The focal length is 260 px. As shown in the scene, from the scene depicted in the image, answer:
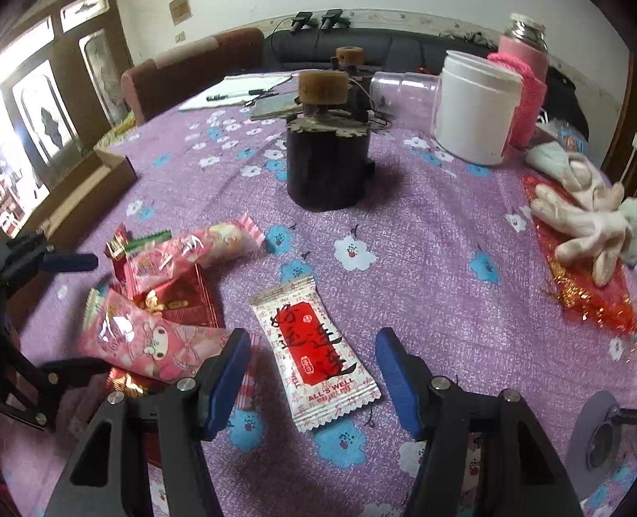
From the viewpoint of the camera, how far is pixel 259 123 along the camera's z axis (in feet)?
0.989

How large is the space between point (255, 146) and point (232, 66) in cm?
152.3

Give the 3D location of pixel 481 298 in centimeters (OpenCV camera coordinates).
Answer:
(8.7, 2.0, 11.5)

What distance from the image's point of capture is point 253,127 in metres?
0.294

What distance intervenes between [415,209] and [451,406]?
135mm

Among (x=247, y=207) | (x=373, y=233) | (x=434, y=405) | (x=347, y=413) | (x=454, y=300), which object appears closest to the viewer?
(x=434, y=405)

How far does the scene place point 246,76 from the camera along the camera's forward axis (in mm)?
474

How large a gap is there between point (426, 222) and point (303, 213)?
0.085 meters

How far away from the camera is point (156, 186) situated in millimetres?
233

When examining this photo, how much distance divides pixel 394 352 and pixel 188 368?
8.8cm

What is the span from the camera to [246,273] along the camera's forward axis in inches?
6.09

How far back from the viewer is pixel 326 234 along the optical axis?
167 mm

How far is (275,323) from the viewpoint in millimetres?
123

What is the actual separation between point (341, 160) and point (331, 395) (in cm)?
13.2

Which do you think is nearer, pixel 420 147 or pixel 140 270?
pixel 140 270

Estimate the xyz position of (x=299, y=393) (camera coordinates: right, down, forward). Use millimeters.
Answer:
(-8, 58, 99)

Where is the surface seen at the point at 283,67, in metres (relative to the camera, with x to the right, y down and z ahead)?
(-0.195, -1.122, 1.179)

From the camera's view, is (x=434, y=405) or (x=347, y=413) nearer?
(x=434, y=405)

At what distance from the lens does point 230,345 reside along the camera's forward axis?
96mm

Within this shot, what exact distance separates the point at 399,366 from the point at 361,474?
0.058m

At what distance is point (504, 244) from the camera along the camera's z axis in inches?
5.59

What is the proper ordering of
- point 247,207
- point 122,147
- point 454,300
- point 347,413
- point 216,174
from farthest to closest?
1. point 122,147
2. point 216,174
3. point 247,207
4. point 454,300
5. point 347,413

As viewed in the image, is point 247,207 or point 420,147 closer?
point 247,207
